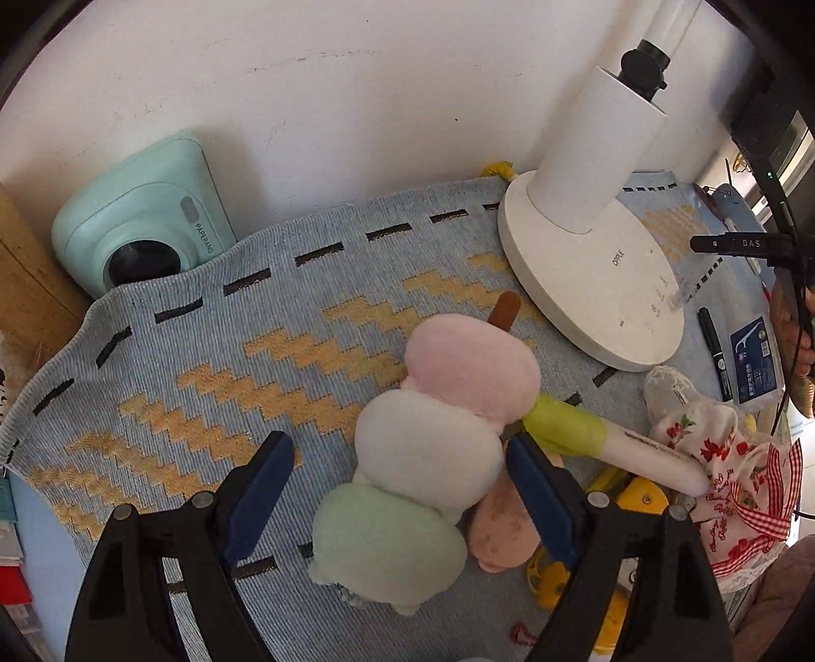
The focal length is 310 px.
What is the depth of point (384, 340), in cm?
14.2
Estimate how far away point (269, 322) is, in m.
0.141
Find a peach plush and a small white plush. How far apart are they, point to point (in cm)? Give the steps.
Peach plush: pixel (459, 359), depth ≈ 11.1 cm
Small white plush: pixel (423, 449), depth ≈ 9.8 cm
Gap in the image plane ≈ 3.2 cm
Depth gap = 11.1 - 9.8 = 1.3 cm
Distance = √(gap in the image plane² + depth gap²) = √(3.2² + 1.3²) = 3.5 cm
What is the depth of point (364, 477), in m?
0.100
